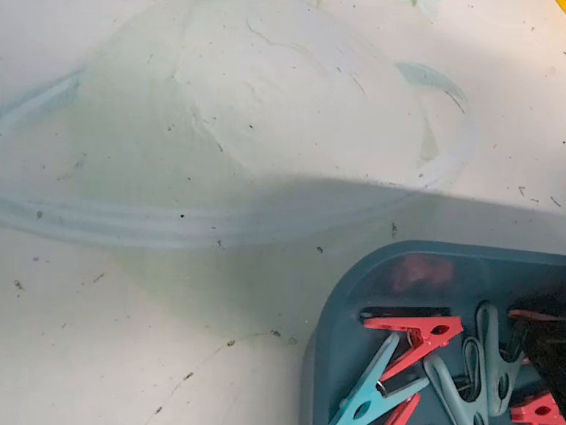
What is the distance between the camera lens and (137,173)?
0.853 ft

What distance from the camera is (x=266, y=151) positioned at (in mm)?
278

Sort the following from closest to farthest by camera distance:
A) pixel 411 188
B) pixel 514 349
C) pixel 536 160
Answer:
pixel 514 349
pixel 411 188
pixel 536 160

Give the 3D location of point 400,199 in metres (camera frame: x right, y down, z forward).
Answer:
(0.070, -0.006, 0.288)

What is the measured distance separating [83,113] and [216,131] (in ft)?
0.19

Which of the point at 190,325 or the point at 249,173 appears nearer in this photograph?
the point at 190,325

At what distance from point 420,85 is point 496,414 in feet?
0.64

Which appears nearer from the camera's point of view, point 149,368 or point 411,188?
point 149,368

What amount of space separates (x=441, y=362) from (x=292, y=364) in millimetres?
78

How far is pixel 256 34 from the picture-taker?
0.986ft

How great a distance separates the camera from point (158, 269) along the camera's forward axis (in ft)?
0.81

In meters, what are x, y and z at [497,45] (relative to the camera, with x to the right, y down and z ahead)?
(0.159, -0.117, 0.349)

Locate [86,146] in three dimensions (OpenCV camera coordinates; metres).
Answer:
(-0.084, -0.027, 0.259)

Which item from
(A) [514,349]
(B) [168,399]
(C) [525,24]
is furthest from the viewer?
(C) [525,24]

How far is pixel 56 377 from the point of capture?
0.745ft

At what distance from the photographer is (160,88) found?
0.907 ft

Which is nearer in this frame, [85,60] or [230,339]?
[230,339]

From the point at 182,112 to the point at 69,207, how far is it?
0.219 feet

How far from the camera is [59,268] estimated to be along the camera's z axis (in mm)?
240

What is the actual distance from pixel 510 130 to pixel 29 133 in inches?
10.84

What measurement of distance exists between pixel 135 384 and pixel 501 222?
0.730ft

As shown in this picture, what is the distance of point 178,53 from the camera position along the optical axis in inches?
11.22

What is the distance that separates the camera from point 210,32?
0.29m
